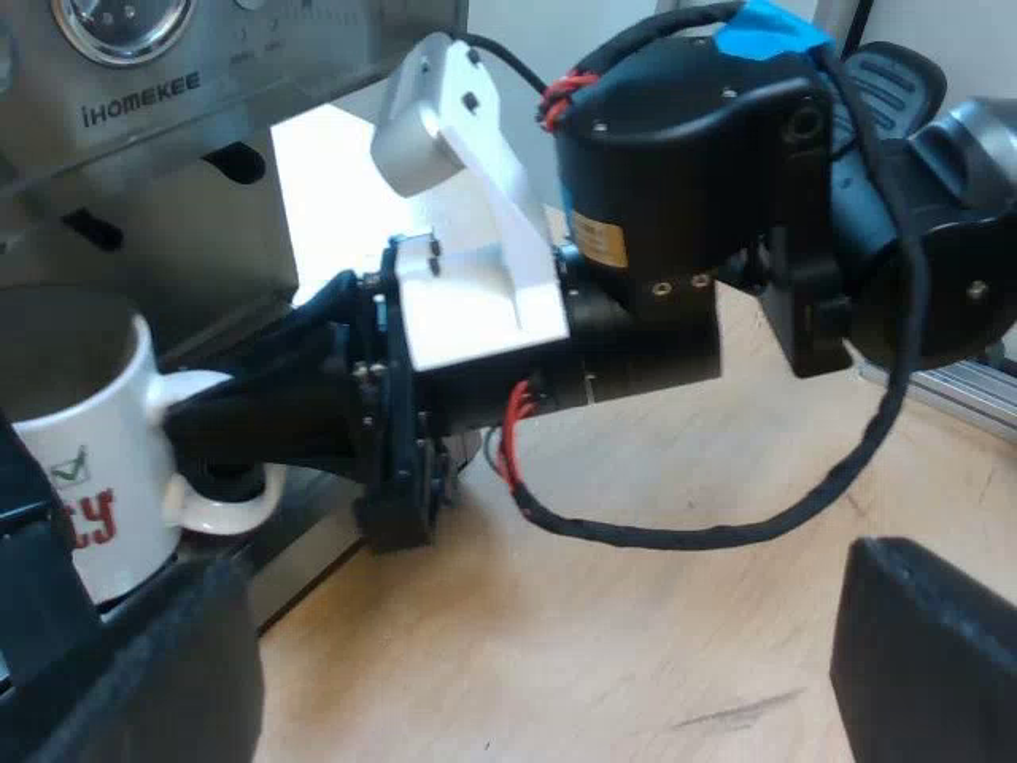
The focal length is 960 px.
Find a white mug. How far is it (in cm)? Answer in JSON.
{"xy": [100, 441], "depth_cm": 31.7}
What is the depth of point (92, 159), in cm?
26.2
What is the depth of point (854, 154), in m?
0.294
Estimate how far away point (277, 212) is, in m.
0.495
